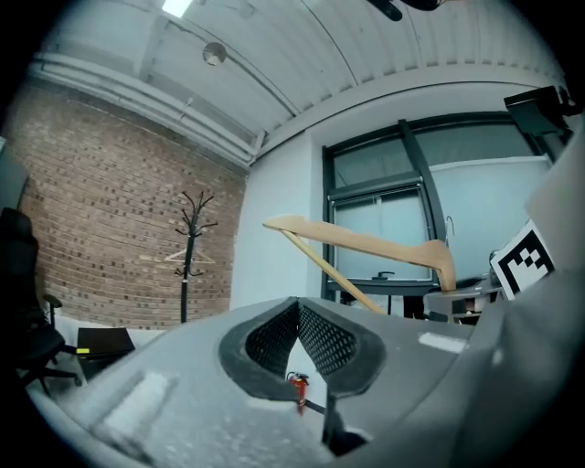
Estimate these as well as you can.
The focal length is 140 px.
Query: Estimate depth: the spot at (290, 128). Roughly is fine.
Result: The spot at (290, 128) sits about 1.4 m away.
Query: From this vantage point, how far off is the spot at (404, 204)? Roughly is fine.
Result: Roughly 0.9 m from the viewpoint.
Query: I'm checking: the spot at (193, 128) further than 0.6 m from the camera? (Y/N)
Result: Y.
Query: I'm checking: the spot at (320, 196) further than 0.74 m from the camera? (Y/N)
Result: Y.
